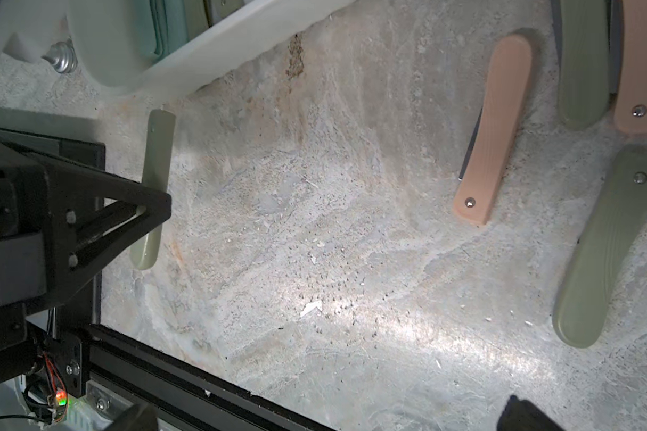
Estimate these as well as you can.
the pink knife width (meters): 0.02
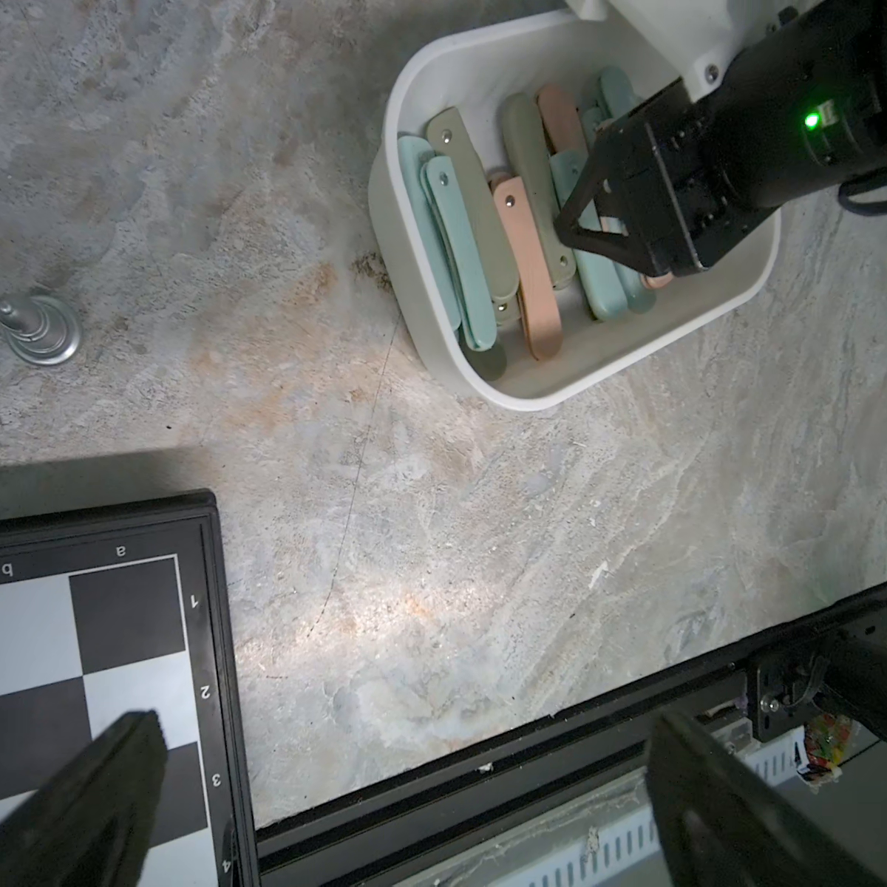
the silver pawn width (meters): 0.03
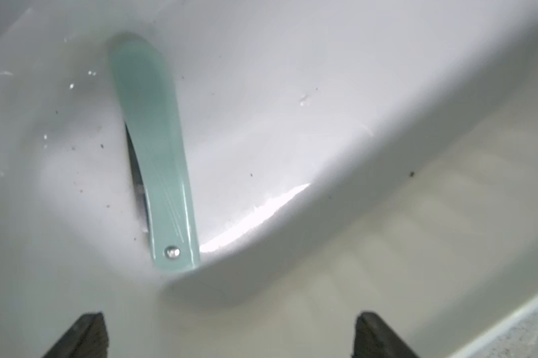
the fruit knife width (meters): 0.02
